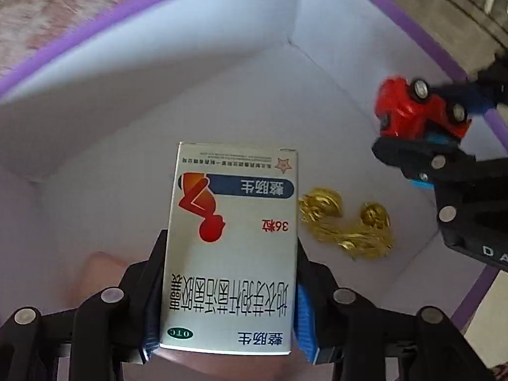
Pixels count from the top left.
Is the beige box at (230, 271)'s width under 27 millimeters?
no
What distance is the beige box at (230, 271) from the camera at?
85 millimeters from the camera.
